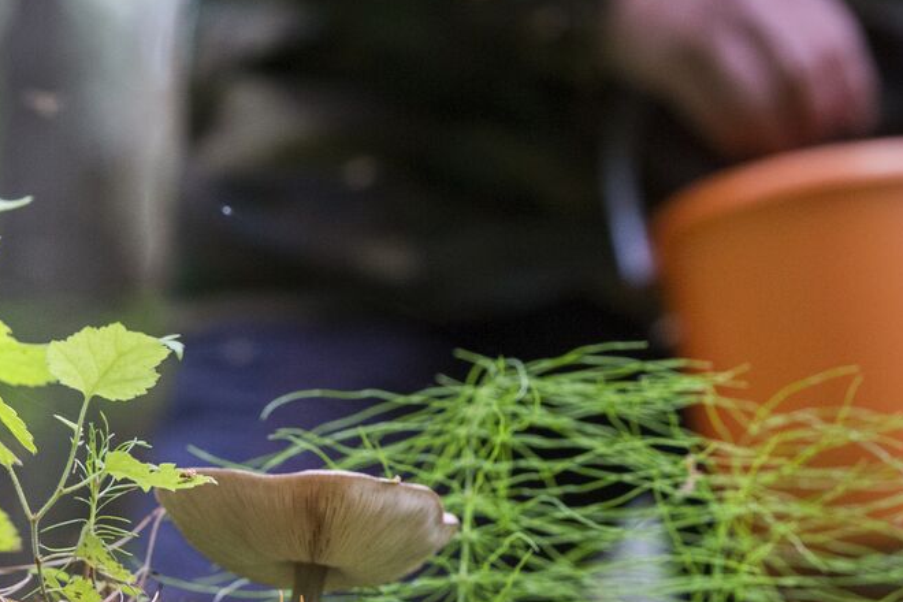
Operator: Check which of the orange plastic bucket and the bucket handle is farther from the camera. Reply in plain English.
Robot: Of the pair the orange plastic bucket and the bucket handle, the one farther out is the bucket handle.
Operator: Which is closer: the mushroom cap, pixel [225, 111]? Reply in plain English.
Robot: Of the two, the mushroom cap and pixel [225, 111], the one nearest the camera is the mushroom cap.
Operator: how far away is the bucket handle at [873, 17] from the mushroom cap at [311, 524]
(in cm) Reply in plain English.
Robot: The distance of the mushroom cap at [311, 524] from the bucket handle at [873, 17] is about 66cm.
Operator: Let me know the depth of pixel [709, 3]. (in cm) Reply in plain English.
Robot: Pixel [709, 3] appears at a camera distance of 124cm.
